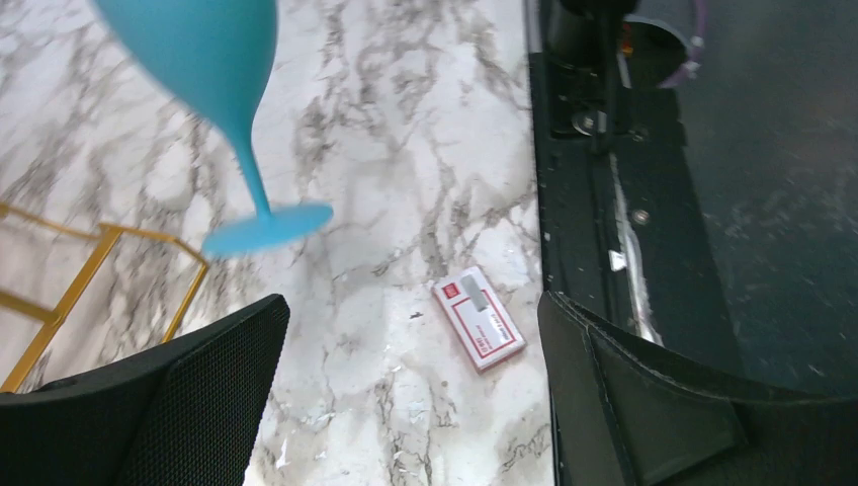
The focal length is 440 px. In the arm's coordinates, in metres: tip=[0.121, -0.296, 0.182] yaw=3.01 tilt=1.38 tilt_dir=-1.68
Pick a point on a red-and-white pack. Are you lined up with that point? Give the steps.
Red-and-white pack: pixel (487, 331)
Going straight down, the gripper lands at: (445, 397)
Offset right in the image ≈ 0.030 m
Offset up in the image ≈ 0.040 m
Image right, in the arm's axes = (cos(yaw), sin(yaw)) = (cos(3.01), sin(3.01)) = (-0.991, 0.131)
Image up, in the arm's axes = (-sin(yaw), cos(yaw)) = (-0.131, -0.991)
Move = offset right × image right + offset up × image up = 0.030 × (-0.991, 0.131) + 0.040 × (-0.131, -0.991) = (-0.035, -0.036) m
New position = tip + move = (0.121, -0.296) + (-0.035, -0.036) = (0.086, -0.332) m
Distance to move = √((-0.035)² + (-0.036)²) = 0.050 m
Lined up (within 0.02 m)? 0.050 ≥ 0.02, so no
